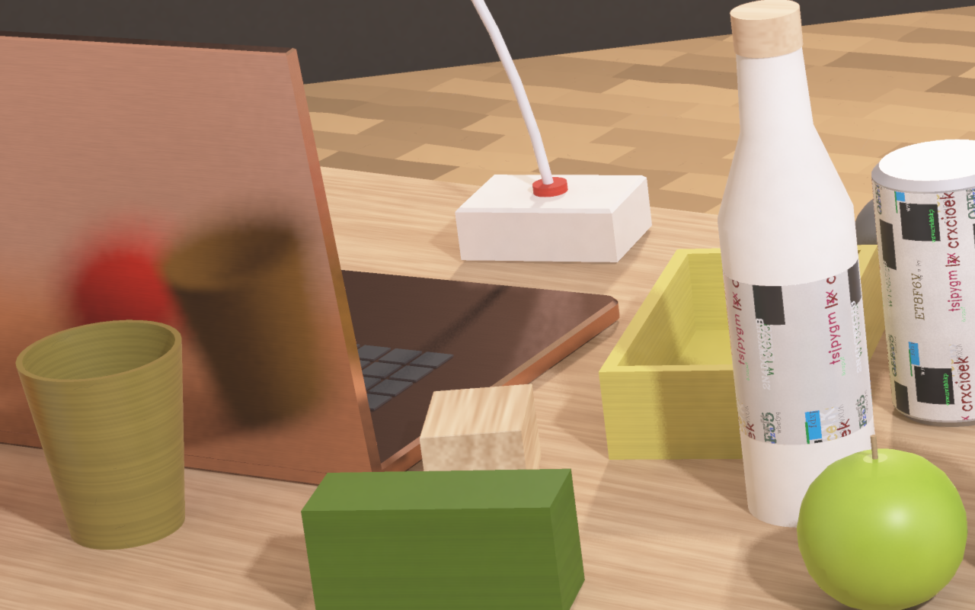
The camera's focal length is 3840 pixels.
- Judging from the image, how far is the bottle located at 789,277 from the surface at 157,30 in centimetres? Roughly is fine. Spell it out.
- three hundred twenty centimetres
- Camera distance of the block located at 444,540 in centimetres? Roughly is fine. Spell it out.
- one hundred sixty-four centimetres
- What is the distance between the surface at 726,432 and the surface at 850,263, measured point to point in centimetres? Roughly is fine. Spell it out.
- fourteen centimetres
- What's the distance to the surface at 726,432 from the camera position in centimetres? Roughly is fine. Spell it out.
- one hundred seventy-nine centimetres
- Does the laptop located at 233,260 lie beyond 420 centimetres of the camera?
- no
- Is the bottle located at 789,277 less than 200 centimetres away from where the picture was taken?
- yes
